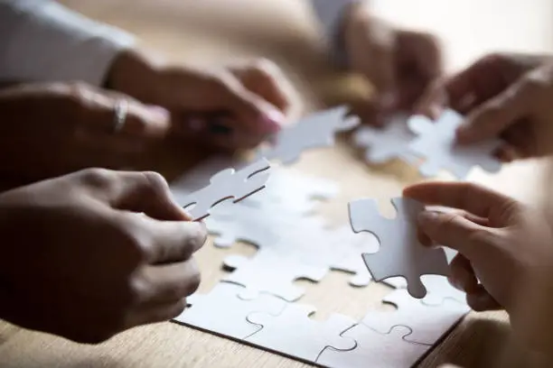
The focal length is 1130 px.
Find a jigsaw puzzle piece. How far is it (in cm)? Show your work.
Pixel: (228, 310)
Opposite edges: (173, 319), (285, 306)
Size in the image = sqrt((285 - 173)^2 + (319 - 306)^2) = 113 px
True size ≈ 5.2 cm
Distance = focal length * true size / size in the image = 1130 * 5.2 / 113 = 52.0 cm
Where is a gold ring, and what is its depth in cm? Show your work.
Pixel: (120, 115)
Opposite edges: (117, 132), (123, 99)
Size in the image = sqrt((123 - 117)^2 + (132 - 99)^2) = 34 px
True size ≈ 1.9 cm
Distance = focal length * true size / size in the image = 1130 * 1.9 / 34 = 63.1 cm
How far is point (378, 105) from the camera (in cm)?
73.7
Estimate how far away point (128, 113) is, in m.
0.634
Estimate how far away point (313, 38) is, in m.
0.852
